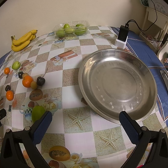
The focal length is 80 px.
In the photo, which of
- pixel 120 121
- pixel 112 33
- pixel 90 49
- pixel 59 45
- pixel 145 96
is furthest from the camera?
pixel 112 33

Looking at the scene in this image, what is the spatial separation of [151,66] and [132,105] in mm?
227

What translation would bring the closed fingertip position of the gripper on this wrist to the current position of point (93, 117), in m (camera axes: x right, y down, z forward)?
(0.019, 0.034, 0.047)

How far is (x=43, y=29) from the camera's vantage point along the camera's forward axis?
40.4 centimetres

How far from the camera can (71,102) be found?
0.639 ft

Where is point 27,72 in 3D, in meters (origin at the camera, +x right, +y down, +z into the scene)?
(-0.230, -0.050, 0.261)

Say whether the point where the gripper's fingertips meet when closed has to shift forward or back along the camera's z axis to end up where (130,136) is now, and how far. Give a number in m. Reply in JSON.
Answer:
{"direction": "back", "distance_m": 0.065}

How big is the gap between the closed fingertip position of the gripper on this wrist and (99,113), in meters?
0.037

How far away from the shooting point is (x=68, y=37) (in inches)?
14.14

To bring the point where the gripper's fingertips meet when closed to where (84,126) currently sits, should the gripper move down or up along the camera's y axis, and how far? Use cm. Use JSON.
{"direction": "down", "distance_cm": 5.4}

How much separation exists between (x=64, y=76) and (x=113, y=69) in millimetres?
157

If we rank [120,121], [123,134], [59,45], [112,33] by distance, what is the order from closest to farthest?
[120,121], [123,134], [59,45], [112,33]

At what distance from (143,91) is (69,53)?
11.60 inches

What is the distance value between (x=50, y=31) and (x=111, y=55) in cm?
47.0

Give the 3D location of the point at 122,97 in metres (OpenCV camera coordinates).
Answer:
(0.105, 0.036, 0.193)

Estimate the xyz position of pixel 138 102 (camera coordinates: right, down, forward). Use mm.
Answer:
(153, 51, 181)

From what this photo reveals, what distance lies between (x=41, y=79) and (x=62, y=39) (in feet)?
0.835

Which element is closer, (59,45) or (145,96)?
(145,96)

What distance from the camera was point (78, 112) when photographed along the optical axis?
18.1 centimetres

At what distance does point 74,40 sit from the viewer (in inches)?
13.36

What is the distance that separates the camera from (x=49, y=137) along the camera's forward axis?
0.149 meters

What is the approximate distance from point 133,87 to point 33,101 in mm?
301

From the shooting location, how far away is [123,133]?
145 millimetres

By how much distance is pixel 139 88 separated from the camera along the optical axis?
0.203 m

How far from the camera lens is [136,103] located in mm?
181

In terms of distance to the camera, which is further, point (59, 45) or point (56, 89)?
point (59, 45)

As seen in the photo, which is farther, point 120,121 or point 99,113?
point 99,113
